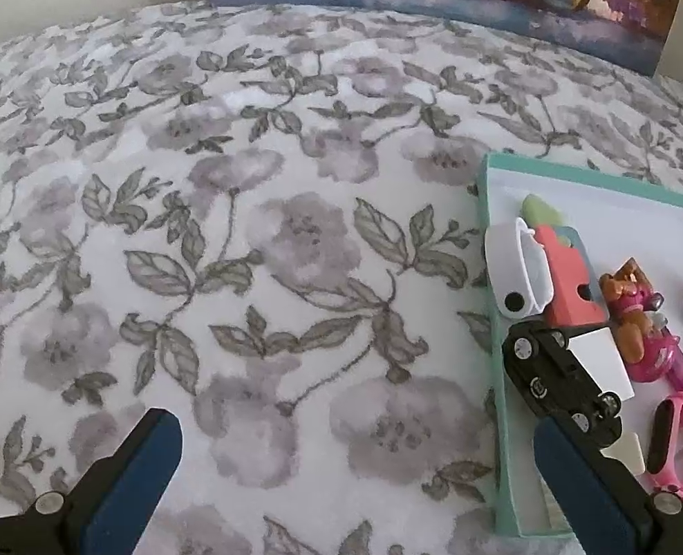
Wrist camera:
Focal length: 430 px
Input: What depth would a depth sensor at the camera report for the bare floral cloth near (x=148, y=267), in millimeters? Roughly is fine. Reply in plain English.
Output: It's roughly 245 mm from the lens.
Input: the camera and pixel (x=370, y=309) less than 330 mm apart?
Output: Yes
Input: Between the bare floral cloth near (x=148, y=267) and pixel (x=446, y=447), what's the distance, in millimeters? Roughly is fine. Reply in plain English.
Output: My estimate is 200 mm.
Input: how far away is pixel (x=21, y=314) from the camera in this shot
In millimeters, please. Roughly is fine. Reply in plain English.
Output: About 226 mm from the camera.
